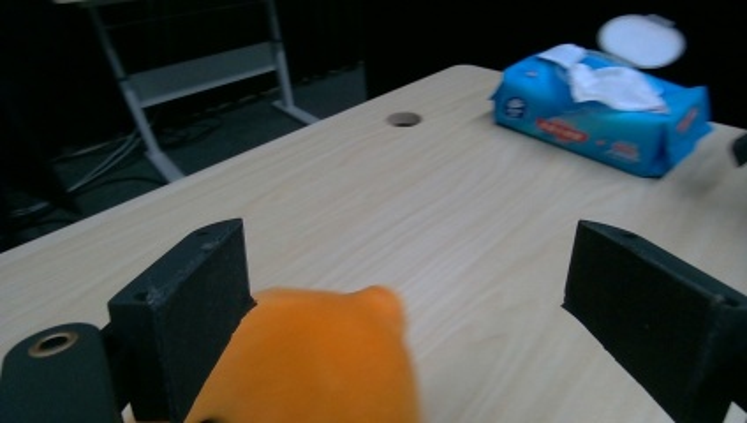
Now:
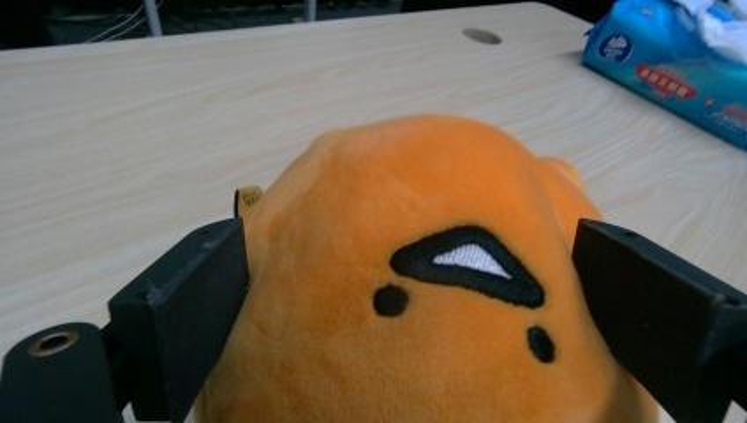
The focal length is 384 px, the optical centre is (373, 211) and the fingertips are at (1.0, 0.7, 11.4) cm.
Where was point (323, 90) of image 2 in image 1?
[259, 220]
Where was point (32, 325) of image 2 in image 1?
out of view
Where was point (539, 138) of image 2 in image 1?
[452, 214]
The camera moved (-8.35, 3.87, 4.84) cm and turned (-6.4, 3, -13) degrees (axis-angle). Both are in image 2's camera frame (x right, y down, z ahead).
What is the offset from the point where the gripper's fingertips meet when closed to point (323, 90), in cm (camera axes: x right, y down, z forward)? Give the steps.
Match in image 1: (259, 220)
Lens distortion: small
With the camera's turn undone = (259, 220) rotated by (6.4, -3, 13) degrees = (242, 148)
Parallax in x = 242 - 323 = -81 px
Pixels from centre = 242 - 373 = -131 px
Depth = (focal length * move right - pixels from centre * move ahead) / parallax = (384 * (-8.35) - (-131) * 4.84) / (-81) = (-3206.4 - (-634.04)) / (-81) = -2572.36 / (-81) = 31.8 cm
Right of the camera = (x - centre x) * depth / focal length = (323 - 373) * 31.8 / 384 = -4.1 cm
Down from the camera = (y - centre y) * depth / focal length = (90 - 211) * 31.8 / 384 = -10.0 cm
Offset = (right, down, depth) - fingertips = (-4.1, -10.0, 31.8) - (1.0, 0.7, 11.4) = (-5.1, -10.7, 20.4) cm
If I closed now, would that point be between the fingertips? no
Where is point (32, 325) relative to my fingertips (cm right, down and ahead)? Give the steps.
Match in image 1: out of view, so can't triangulate
Depth by eye ~ 14.9 cm
Right of the camera ~ -13.4 cm
Down from the camera ~ 4.4 cm
Offset = (right, down, depth) - fingertips = (-13.4, 4.4, 14.9) - (1.0, 0.7, 11.4) = (-14.4, 3.7, 3.5) cm
If I closed now, would that point be between the fingertips? no
